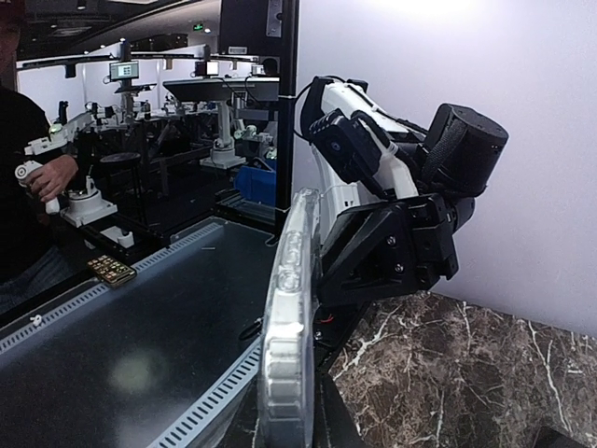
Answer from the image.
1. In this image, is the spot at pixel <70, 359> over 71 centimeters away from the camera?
no
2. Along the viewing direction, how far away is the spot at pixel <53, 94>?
~231.7 centimeters
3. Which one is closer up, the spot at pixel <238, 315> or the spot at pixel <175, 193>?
the spot at pixel <238, 315>
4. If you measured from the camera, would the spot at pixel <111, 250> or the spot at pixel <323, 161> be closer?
the spot at pixel <323, 161>
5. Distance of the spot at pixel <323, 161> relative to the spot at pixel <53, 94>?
~314.9 centimeters
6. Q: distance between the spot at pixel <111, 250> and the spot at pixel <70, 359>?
~36.2 centimeters
